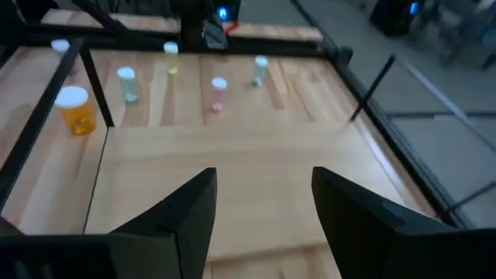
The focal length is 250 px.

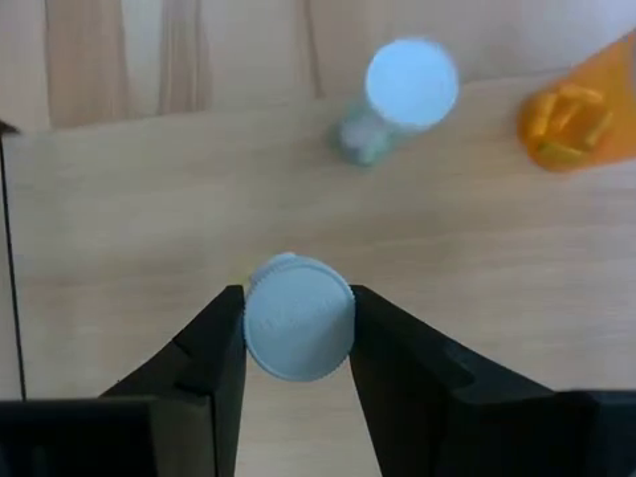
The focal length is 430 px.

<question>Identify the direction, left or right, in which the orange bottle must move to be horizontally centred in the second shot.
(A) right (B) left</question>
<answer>B</answer>
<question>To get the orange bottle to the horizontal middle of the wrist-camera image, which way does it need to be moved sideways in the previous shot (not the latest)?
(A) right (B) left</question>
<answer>A</answer>
